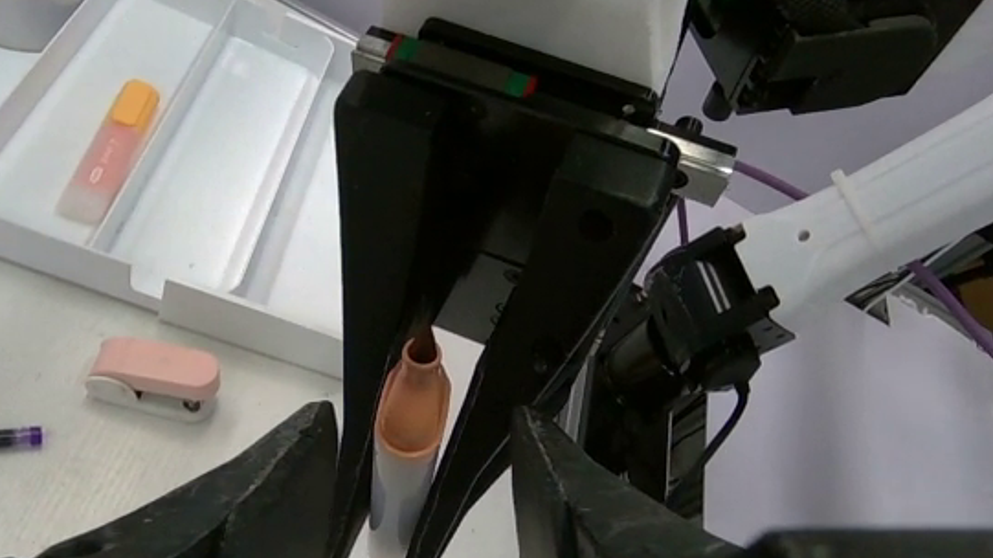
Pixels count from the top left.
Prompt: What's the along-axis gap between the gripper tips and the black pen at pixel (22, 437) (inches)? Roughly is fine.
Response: The black pen at pixel (22, 437): 4 in.

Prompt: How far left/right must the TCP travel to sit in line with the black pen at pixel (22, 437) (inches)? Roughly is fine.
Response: 8 in to the left or so.

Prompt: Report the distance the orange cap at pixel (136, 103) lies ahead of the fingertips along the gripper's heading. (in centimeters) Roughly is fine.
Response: Approximately 33 cm.

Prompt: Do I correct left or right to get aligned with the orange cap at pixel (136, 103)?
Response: The answer is left.

